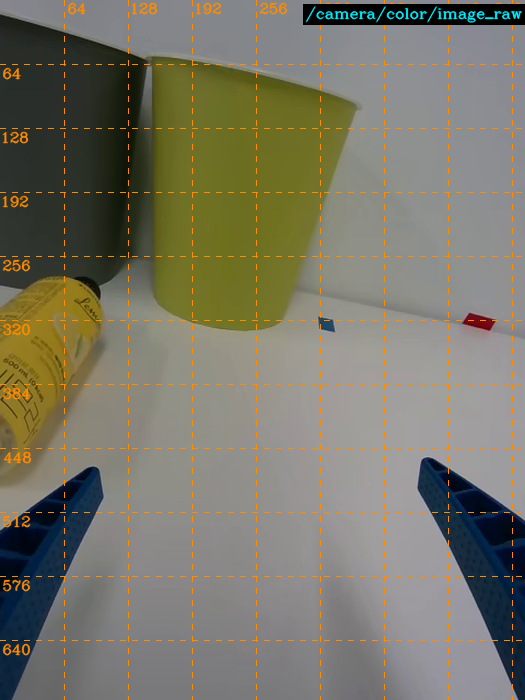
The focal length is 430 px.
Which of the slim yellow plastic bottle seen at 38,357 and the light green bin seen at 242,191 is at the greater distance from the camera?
The light green bin.
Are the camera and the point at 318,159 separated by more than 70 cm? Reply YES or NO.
NO.
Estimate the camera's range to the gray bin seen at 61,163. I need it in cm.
38.7 cm.
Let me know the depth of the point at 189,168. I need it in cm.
37.4 cm.
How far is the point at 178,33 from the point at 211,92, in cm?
20.5 cm.
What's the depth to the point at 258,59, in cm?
47.6 cm.
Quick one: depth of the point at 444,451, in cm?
33.6 cm.
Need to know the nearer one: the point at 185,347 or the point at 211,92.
The point at 211,92.
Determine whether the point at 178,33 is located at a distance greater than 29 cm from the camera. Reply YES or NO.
YES.
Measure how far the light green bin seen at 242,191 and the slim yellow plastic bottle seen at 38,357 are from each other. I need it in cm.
22.4 cm.
